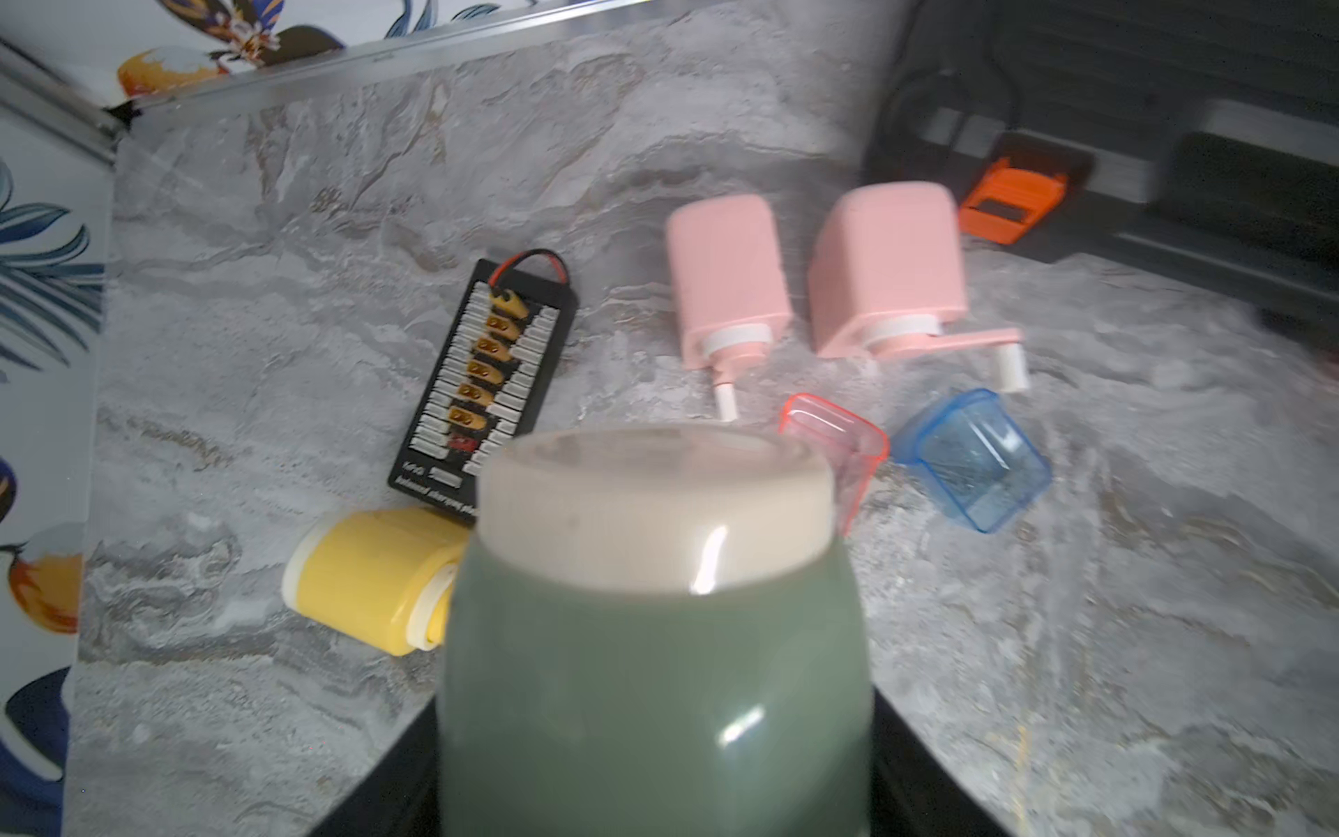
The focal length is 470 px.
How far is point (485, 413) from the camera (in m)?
0.280
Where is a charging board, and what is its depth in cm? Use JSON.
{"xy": [485, 391], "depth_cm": 28.2}
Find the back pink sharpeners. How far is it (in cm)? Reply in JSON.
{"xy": [727, 280], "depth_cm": 22.0}
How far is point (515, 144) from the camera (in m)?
0.333
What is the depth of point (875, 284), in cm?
21.6
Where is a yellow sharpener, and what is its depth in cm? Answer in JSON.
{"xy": [370, 579], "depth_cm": 20.2}
